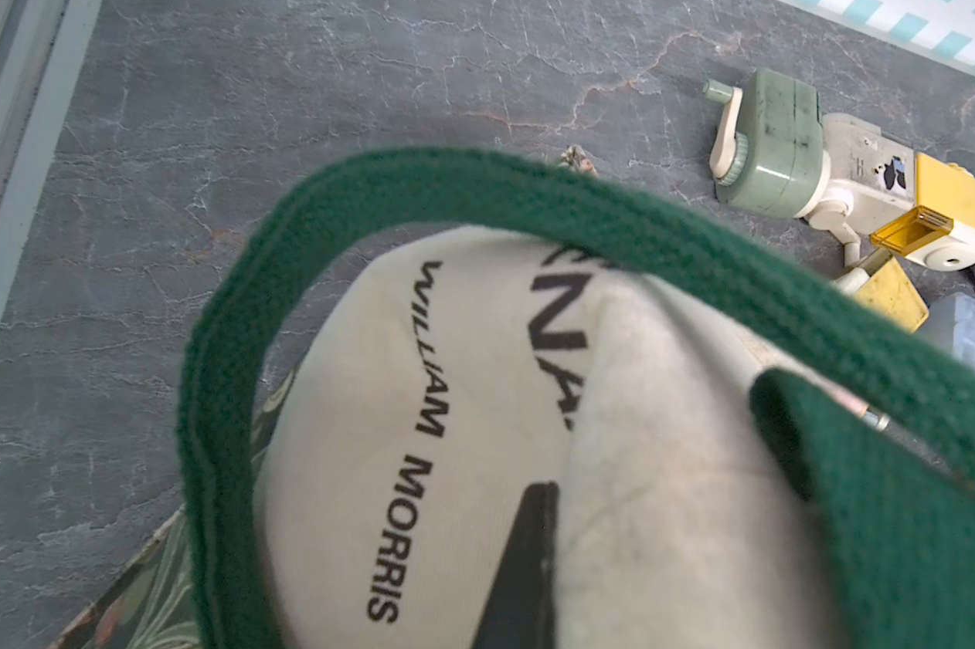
[request] Measured horizontally, which is nearer the right border of the photo: the yellow sharpener at 935,233 or the pale green sharpener at 776,172? Format: JSON
[reply] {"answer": "the yellow sharpener"}
[request] Which of the yellow sharpener at 935,233 or the pale green sharpener at 776,172 could be slid right, as the camera sees it, without getting any closer to the other? Format: JSON
[reply] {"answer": "the yellow sharpener"}
